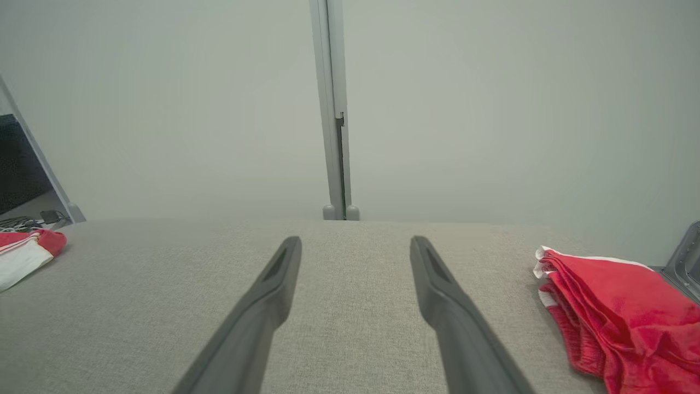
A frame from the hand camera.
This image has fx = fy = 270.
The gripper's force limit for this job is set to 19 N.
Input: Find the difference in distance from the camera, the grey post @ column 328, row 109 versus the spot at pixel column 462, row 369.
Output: 622 mm
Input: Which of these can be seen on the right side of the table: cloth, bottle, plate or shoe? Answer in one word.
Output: Cloth
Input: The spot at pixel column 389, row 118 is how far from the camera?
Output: 669 mm
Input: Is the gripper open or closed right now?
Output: The gripper is open, with a clear gap between its fingers.
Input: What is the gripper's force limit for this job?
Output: The gripper's force limit is 19 N.
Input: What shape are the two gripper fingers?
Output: They are long and narrow, with slightly curved inner edges and rounded tips.
